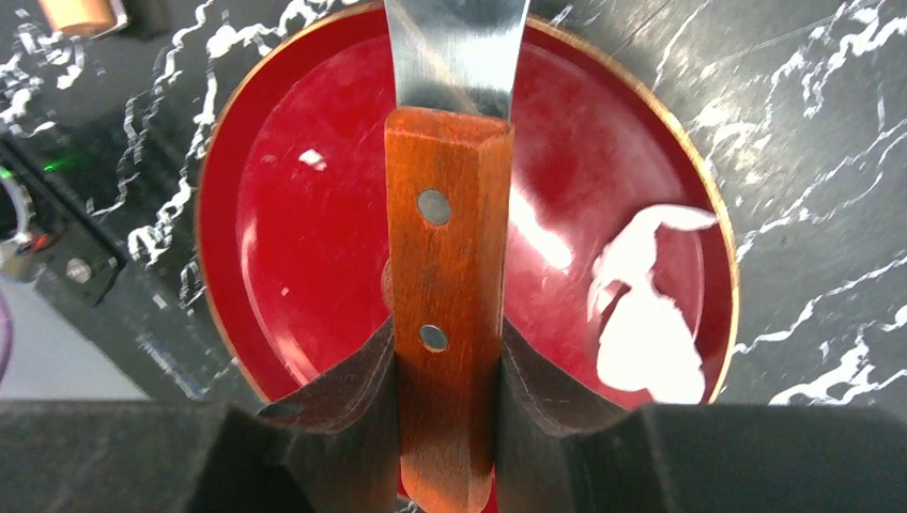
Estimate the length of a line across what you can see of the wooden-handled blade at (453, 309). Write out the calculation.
Physical size: about 2.3 cm
Edges: (393, 309), (501, 309)
Size in the image = 501 - 393 = 108 px
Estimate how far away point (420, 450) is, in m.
0.11
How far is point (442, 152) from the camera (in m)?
0.08
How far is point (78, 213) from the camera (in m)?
0.35
